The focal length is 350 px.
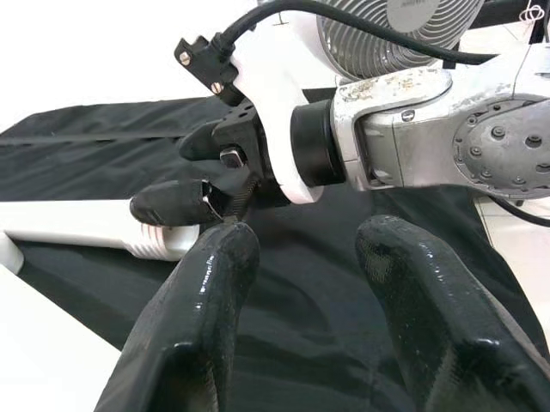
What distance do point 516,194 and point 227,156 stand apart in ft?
0.510

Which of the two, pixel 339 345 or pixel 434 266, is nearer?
pixel 434 266

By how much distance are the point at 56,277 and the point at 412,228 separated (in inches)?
10.35

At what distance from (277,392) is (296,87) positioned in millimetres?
164

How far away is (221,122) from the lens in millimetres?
221

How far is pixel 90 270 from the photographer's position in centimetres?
25.0

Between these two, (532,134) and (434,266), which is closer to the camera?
(434,266)

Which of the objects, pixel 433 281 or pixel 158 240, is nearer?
pixel 433 281

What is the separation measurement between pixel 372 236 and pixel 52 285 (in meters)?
0.249

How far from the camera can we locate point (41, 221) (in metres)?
0.268

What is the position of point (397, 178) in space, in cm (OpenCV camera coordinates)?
(6.2, -1.1, 18.6)

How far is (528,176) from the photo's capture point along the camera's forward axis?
0.152 metres

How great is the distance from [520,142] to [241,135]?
13.8 cm

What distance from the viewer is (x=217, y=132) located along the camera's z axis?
217 mm

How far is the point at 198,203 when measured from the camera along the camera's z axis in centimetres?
20.8

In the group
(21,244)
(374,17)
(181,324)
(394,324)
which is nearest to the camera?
(181,324)

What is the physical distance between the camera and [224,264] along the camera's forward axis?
7.3cm

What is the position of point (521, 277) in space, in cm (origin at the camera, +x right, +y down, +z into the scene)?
(14.6, 4.8, 21.0)

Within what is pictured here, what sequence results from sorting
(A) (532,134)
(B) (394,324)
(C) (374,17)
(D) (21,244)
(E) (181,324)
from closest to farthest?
1. (E) (181,324)
2. (B) (394,324)
3. (A) (532,134)
4. (D) (21,244)
5. (C) (374,17)

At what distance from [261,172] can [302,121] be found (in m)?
0.040

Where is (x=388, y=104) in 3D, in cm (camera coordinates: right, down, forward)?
(5.3, -4.6, 16.8)

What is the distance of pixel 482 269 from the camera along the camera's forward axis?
0.212m

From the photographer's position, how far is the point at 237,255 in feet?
0.270
